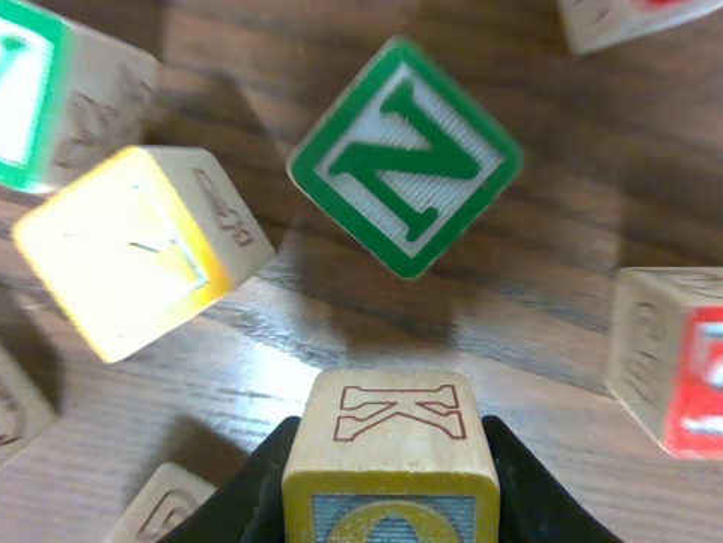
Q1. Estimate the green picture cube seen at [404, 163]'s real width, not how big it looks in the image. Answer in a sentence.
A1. The span of the green picture cube seen at [404, 163] from edge to edge is 3.0 centimetres.

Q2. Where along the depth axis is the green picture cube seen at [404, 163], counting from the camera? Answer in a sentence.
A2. The green picture cube seen at [404, 163] has a depth from the camera of 8.1 centimetres.

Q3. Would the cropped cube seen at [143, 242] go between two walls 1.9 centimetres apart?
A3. no

